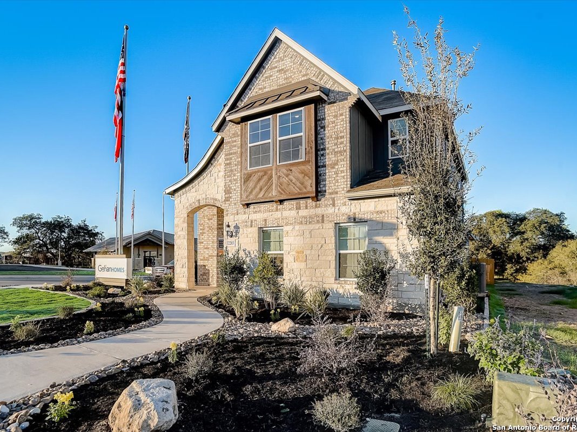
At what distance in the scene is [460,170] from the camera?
5547mm

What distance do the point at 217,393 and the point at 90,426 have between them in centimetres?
123

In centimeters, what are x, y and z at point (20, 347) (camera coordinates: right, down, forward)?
(-442, 217, 586)

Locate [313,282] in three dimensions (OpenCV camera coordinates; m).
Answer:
(0.78, 2.08, 11.11)

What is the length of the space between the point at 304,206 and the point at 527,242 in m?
21.6

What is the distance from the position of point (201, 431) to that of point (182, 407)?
1.52 feet

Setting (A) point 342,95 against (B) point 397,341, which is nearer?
(B) point 397,341

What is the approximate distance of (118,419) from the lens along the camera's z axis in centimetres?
319

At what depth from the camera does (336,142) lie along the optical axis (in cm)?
1102

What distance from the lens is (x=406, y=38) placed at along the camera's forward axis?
579cm

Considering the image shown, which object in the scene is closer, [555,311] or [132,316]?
[132,316]

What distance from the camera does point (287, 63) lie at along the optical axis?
41.0ft

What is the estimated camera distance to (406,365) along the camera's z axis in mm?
4772

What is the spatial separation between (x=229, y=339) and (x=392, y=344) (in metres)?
2.82

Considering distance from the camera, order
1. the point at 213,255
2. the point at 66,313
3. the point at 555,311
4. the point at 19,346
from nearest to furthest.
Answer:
the point at 19,346 < the point at 66,313 < the point at 555,311 < the point at 213,255

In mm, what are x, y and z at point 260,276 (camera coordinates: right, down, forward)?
(-844, 1818, 10626)

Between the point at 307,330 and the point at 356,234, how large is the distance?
426 centimetres

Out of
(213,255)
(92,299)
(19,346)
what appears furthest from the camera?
(213,255)

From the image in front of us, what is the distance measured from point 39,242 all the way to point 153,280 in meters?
41.2

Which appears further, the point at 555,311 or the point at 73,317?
the point at 555,311

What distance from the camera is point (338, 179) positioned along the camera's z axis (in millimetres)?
10920

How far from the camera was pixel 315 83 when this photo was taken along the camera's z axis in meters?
11.5

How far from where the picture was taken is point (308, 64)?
12.0m
